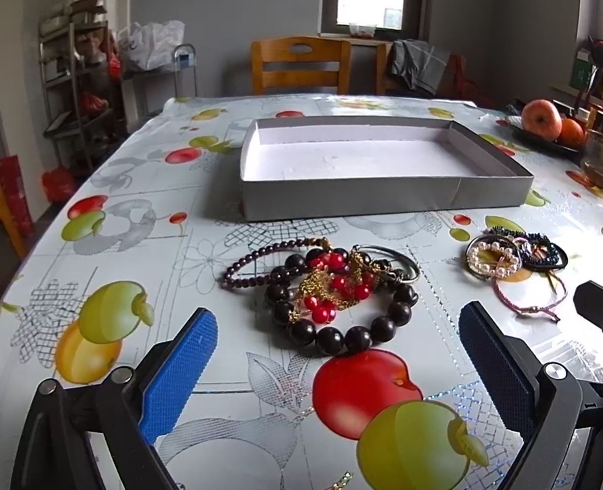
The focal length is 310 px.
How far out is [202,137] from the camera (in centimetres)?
44.1

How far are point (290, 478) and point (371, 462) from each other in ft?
0.118

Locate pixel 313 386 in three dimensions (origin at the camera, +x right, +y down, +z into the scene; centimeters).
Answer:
(0.5, 7.1, 14.3)

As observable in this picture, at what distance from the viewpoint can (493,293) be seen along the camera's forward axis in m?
0.183

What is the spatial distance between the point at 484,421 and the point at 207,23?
1552mm

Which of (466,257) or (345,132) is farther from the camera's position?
(345,132)

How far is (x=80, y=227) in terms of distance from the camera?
0.256 m

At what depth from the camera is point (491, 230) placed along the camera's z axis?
22.9 cm

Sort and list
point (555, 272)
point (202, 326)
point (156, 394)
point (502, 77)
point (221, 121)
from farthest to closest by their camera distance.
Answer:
point (502, 77), point (221, 121), point (555, 272), point (202, 326), point (156, 394)

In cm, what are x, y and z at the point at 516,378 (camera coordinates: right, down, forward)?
(5.6, 3.8, 6.3)

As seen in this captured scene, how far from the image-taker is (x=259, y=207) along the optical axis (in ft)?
0.812

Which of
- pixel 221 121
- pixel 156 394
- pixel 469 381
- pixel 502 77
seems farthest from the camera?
pixel 502 77

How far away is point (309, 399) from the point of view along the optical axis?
0.138m

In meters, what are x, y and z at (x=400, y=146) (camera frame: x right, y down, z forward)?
(0.136, -0.136, 0.396)

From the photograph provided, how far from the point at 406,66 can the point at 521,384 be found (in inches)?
53.14

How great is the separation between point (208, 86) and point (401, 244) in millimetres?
1382

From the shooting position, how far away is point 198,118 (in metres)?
0.539

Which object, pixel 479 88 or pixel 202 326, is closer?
pixel 202 326

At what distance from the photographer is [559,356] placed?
5.25 inches

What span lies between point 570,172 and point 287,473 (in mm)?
582

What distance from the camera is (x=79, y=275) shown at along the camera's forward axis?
203 mm

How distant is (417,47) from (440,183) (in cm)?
121.4

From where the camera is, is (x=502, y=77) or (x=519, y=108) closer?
(x=519, y=108)
